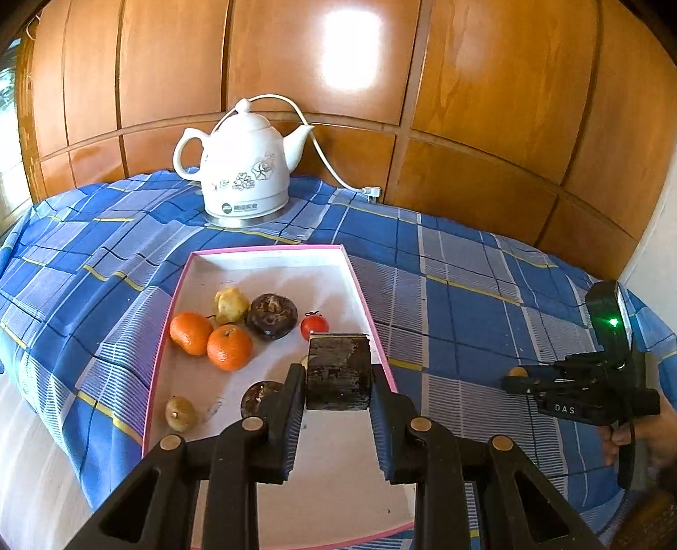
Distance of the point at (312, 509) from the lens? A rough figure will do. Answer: The depth is 14 cm.
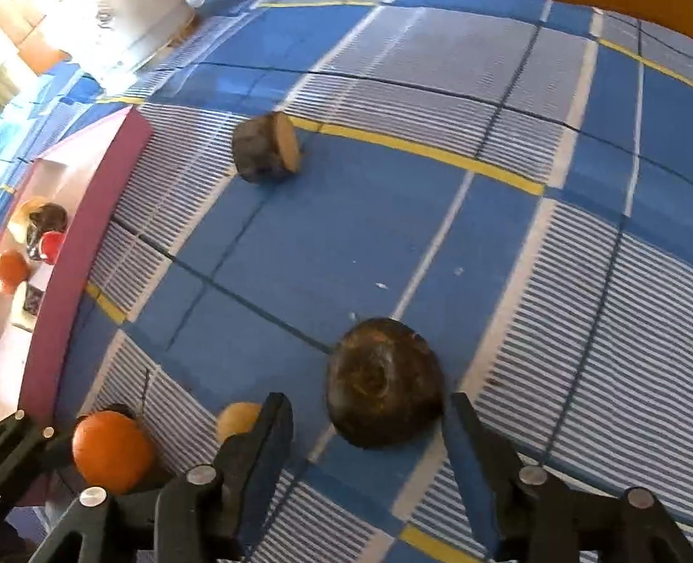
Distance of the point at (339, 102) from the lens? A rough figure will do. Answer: The depth is 22 cm.
